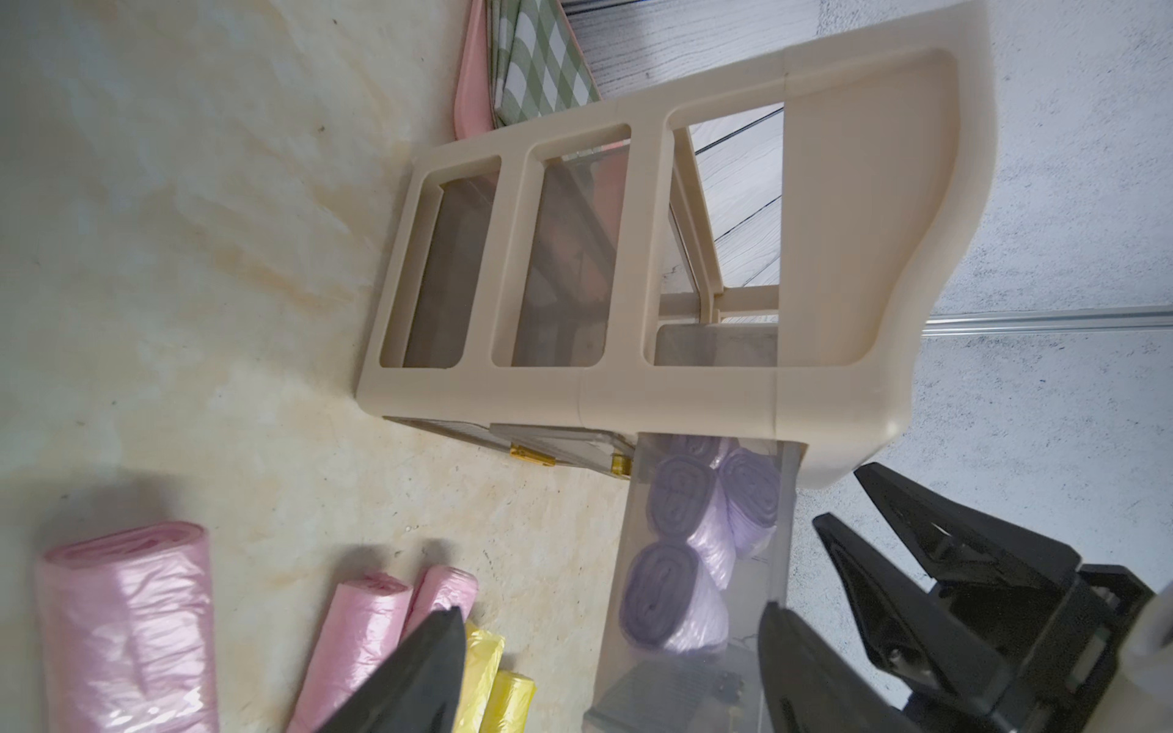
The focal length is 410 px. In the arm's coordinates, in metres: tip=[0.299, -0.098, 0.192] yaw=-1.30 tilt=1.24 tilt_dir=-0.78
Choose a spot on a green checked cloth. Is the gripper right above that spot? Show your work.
Green checked cloth: at (539, 72)
Going straight down, the gripper lands at: (210, 534)
Gap right in the picture: about 0.224 m
Gap up in the picture: about 0.314 m
Picture right, in the arm's axes = (cos(yaw), sin(yaw)) = (cos(-1.30), sin(-1.30)) = (0.267, -0.964)
Picture up, in the arm's axes = (-sin(yaw), cos(yaw)) = (0.964, 0.267)
Move = gap right * picture right + gap up * picture up = 0.224 * (0.267, -0.964) + 0.314 * (0.964, 0.267) = (0.363, -0.132) m
Goal = tip + move = (0.299, -0.098) + (0.363, -0.132) = (0.662, -0.230) m
Distance to move = sqrt(0.363^2 + (-0.132)^2) = 0.386 m
Lined up (within 0.02 m)? 0.386 >= 0.02, so no
